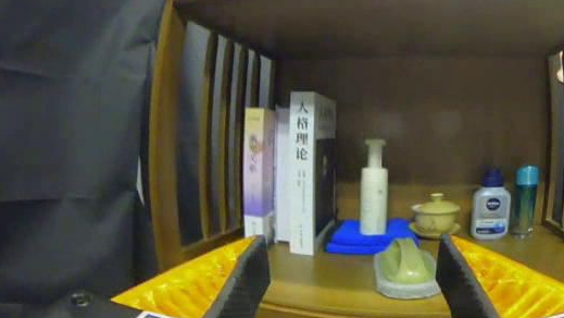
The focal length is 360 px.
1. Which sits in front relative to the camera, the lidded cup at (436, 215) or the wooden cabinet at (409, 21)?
wooden cabinet
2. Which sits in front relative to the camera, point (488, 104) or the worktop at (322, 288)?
worktop at (322, 288)
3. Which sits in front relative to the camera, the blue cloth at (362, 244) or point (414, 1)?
point (414, 1)
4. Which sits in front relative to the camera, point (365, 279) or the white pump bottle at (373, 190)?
point (365, 279)
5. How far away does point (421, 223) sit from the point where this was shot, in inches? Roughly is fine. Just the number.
21
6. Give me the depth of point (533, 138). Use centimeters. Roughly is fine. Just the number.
53
